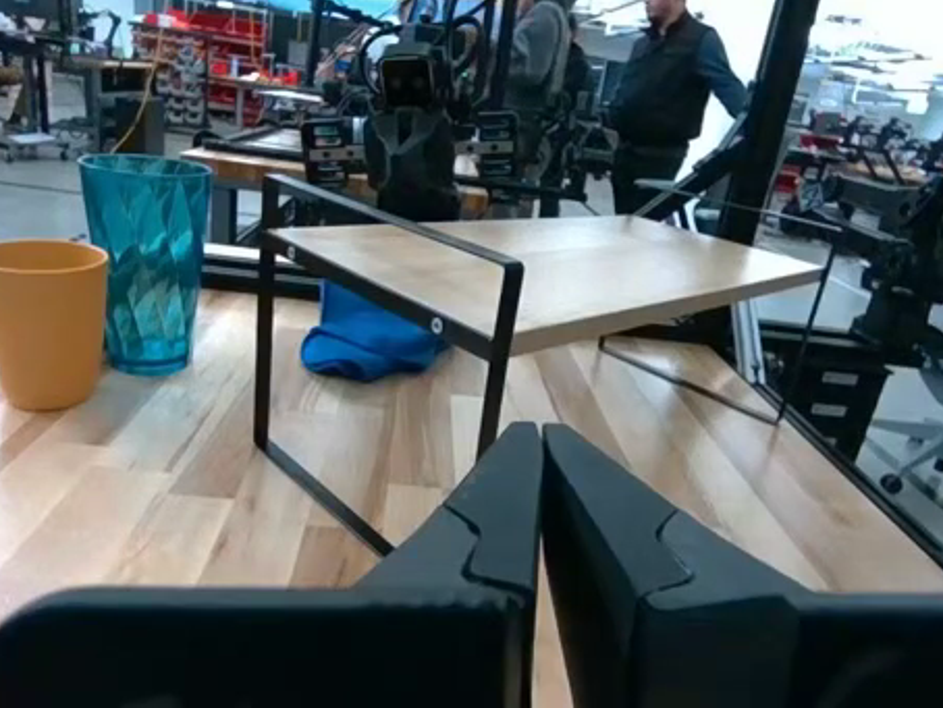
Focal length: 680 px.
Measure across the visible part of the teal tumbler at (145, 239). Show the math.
Physical span ≈ 17.0 cm
Edge pixels: (145, 156), (145, 374)
Span in pixels = 374 - 156 = 218 px
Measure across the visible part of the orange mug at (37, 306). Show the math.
Physical span ≈ 11.8 cm
Edge pixels: (37, 241), (37, 410)
Span in pixels = 410 - 241 = 169 px
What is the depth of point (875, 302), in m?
0.831
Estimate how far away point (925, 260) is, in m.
0.790
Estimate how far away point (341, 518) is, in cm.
39.5
